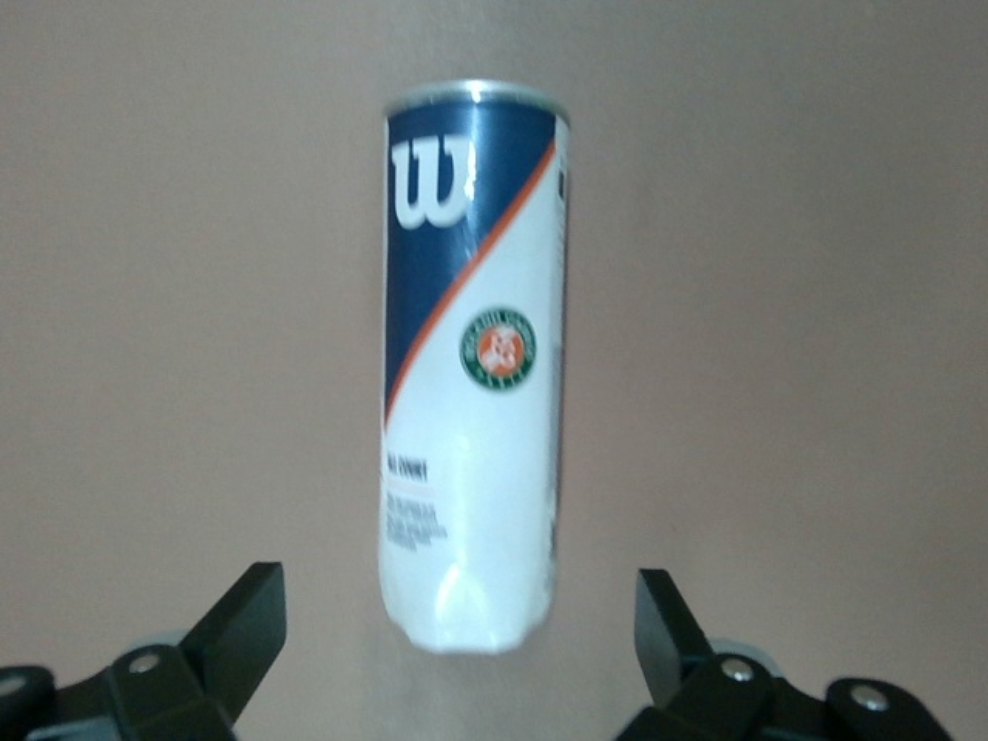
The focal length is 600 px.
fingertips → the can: 8.4 cm.
